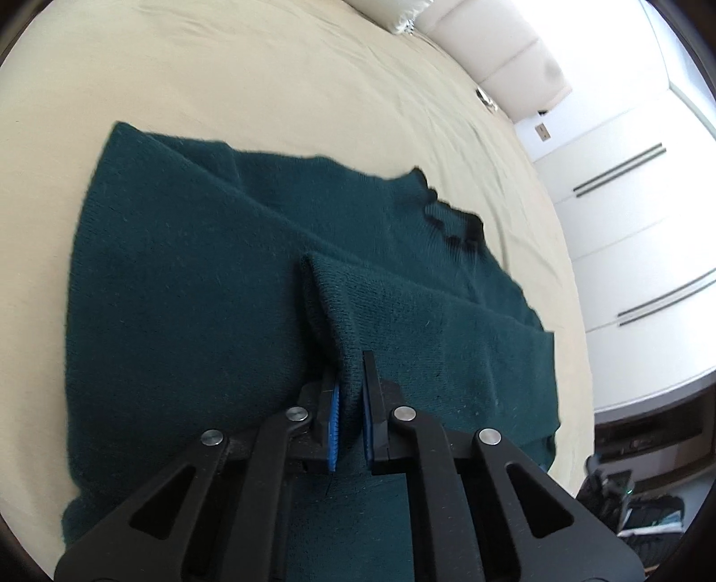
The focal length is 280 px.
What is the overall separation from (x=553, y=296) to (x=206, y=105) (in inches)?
25.29

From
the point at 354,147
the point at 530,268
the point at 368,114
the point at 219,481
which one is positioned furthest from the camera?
the point at 530,268

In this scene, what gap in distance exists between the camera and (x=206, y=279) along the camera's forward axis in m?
0.098

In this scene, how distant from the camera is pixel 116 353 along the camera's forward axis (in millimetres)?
71

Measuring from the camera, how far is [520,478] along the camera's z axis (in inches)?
1.85

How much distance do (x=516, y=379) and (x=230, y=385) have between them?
0.243 m

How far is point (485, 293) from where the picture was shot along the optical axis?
0.835 ft

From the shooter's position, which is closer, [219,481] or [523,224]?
[219,481]

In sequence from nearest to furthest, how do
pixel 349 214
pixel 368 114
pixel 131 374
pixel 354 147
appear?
pixel 131 374, pixel 349 214, pixel 354 147, pixel 368 114

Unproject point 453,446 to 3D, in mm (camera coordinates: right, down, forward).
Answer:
(29, 43, 64)

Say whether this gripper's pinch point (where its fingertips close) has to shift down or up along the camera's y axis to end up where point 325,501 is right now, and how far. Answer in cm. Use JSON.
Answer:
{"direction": "down", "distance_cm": 6.2}

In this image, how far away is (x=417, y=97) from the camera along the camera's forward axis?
376mm

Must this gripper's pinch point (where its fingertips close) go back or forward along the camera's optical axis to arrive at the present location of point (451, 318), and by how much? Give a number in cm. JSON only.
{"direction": "forward", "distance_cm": 5.3}

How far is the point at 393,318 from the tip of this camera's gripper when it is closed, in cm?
3.3

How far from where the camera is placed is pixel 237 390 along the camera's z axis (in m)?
0.094

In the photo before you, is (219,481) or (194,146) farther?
(194,146)

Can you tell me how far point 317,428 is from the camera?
0.071m

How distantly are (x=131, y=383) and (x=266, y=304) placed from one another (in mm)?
64

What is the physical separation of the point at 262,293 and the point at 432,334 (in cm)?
10.5

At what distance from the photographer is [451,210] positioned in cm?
25.1

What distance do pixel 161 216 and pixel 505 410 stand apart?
0.267 meters

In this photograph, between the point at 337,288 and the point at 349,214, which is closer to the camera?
the point at 337,288

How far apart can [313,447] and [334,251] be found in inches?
4.04

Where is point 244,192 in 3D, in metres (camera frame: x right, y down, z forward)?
(-0.053, -0.049, 0.128)

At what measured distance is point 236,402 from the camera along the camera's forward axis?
92mm

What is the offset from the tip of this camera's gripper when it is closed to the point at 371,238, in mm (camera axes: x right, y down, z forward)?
(14, -67, 47)

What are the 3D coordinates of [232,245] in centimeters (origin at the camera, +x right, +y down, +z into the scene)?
(-4.9, -1.8, 10.8)
